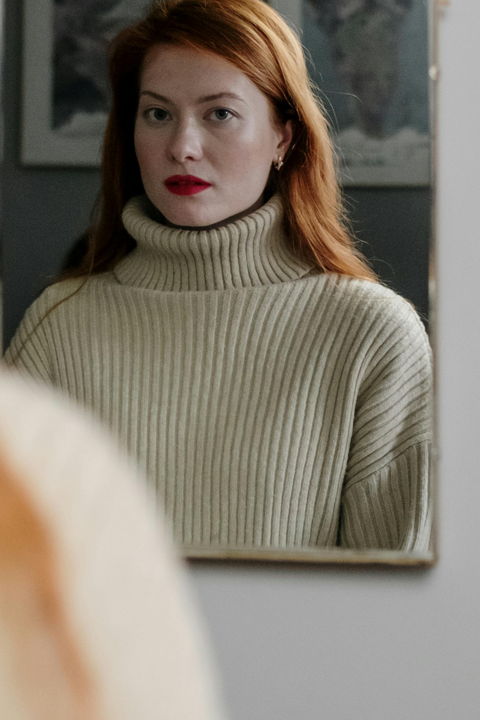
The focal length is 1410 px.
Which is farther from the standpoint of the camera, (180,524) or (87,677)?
(180,524)

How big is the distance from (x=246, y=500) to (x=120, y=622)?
93 cm

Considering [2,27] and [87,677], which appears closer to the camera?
[87,677]

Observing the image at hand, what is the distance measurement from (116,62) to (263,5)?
17 centimetres

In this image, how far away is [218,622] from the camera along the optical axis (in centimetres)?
150

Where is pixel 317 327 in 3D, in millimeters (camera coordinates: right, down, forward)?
(78, -33, 1434)

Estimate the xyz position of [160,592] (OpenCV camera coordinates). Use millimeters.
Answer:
(-30, 86, 543)

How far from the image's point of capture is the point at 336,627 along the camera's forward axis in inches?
58.5

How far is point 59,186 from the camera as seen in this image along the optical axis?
4.85 feet

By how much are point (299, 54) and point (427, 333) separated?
0.31 metres

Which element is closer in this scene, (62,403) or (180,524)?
(62,403)

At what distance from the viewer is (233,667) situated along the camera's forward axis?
151 cm

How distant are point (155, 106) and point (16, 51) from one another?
169 mm

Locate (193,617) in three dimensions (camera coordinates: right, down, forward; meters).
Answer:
(-0.02, 0.10, 0.57)

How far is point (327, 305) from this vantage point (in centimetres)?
143

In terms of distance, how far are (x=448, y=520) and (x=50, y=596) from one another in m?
0.99

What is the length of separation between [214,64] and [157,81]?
6cm

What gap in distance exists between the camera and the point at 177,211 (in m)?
1.45

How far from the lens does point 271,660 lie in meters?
1.50

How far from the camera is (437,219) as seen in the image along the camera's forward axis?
4.72ft

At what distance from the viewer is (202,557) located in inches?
58.2
